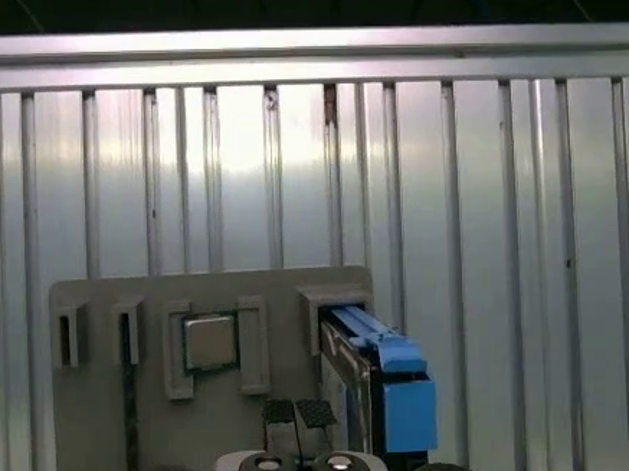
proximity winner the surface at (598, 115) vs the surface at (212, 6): The surface at (598, 115).
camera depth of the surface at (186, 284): 36.0 centimeters.
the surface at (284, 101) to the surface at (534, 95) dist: 17.3 centimeters.
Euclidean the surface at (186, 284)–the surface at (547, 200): 25.0 centimeters.
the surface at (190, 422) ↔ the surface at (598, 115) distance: 34.3 centimeters.
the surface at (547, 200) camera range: 40.5 centimeters.
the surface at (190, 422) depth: 36.3 centimeters.
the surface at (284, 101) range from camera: 37.6 centimeters.
